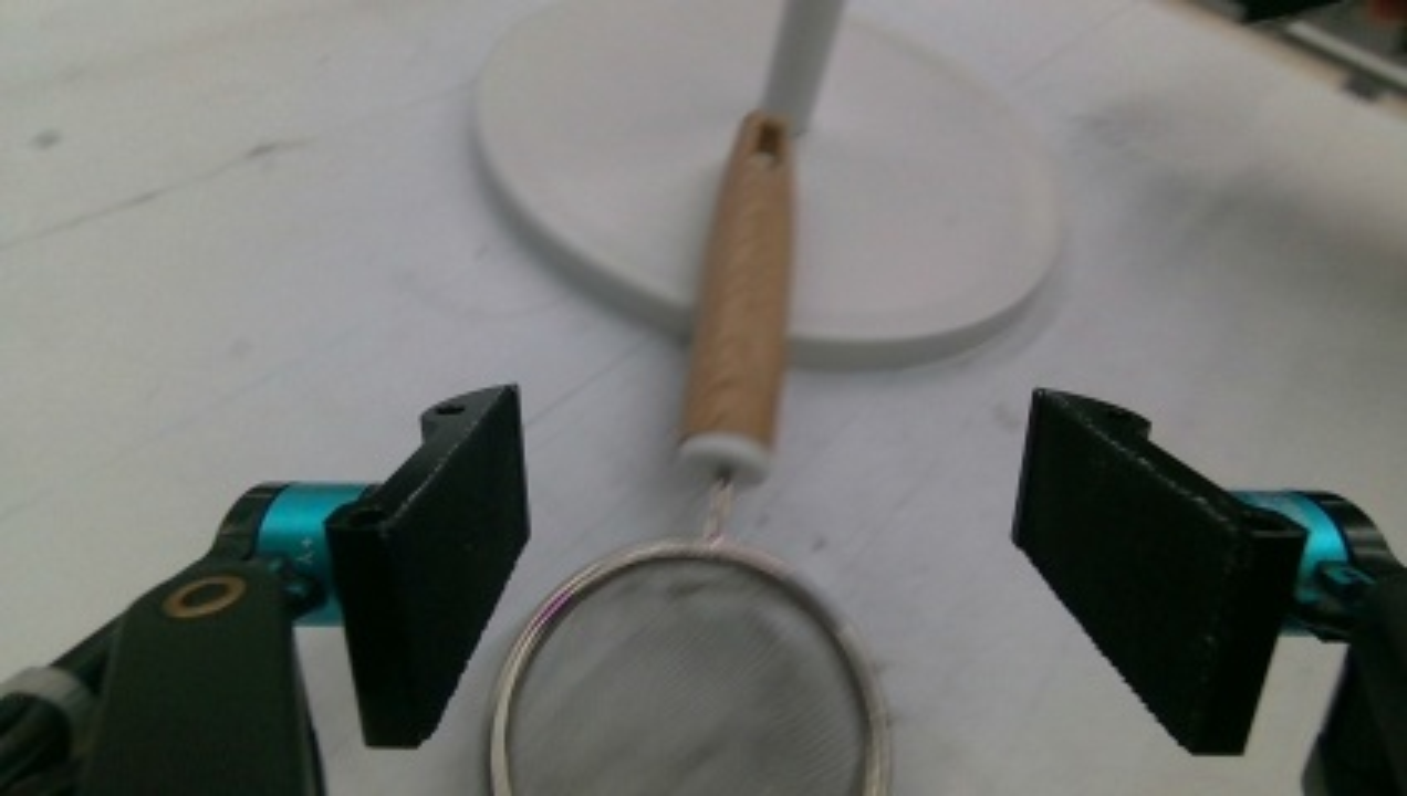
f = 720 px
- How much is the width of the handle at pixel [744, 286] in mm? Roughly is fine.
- Roughly 21 millimetres
